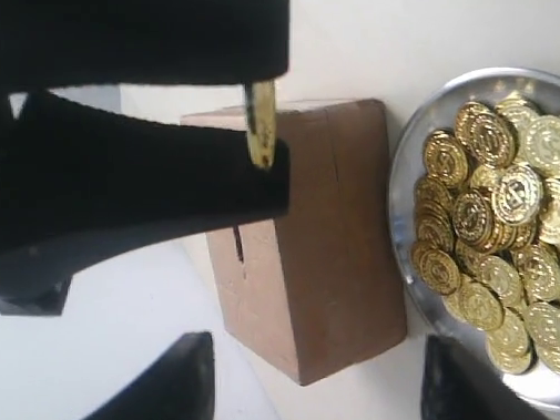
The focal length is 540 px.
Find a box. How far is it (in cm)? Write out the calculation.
Location: (309, 283)
Endpoints: (289, 107), (317, 379)
Apparent span = √((317 - 289)² + (379 - 107)²) = 273 px
Real span ≈ 19.4 cm
Distance from the camera = focal length · real span / apparent span = 540 · 19.4 / 273 = 38.4 cm
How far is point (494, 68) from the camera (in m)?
0.309
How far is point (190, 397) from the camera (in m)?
0.098
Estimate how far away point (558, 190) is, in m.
0.286
